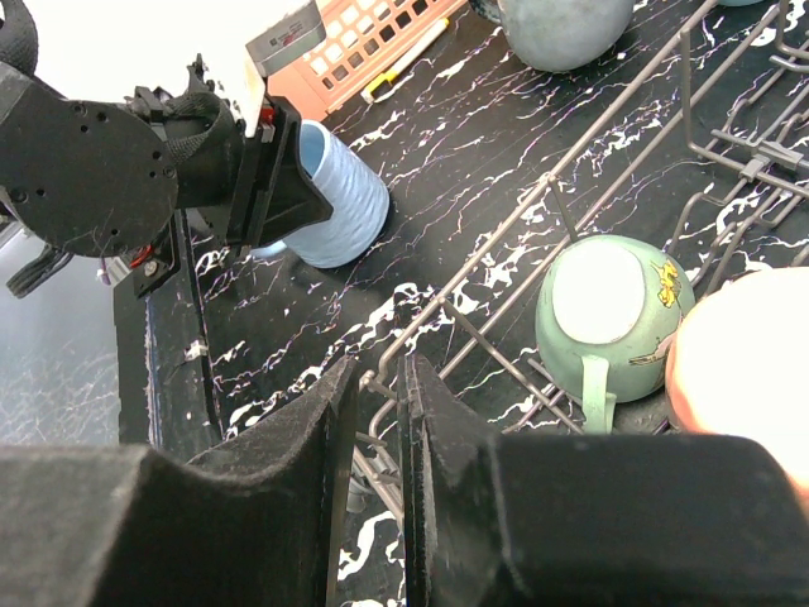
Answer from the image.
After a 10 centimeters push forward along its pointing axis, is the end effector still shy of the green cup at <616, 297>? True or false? false
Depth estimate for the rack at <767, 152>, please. 28.7 centimeters
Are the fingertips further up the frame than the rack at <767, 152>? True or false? false
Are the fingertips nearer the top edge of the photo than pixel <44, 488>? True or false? true
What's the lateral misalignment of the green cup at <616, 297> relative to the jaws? right by 10.8 centimeters
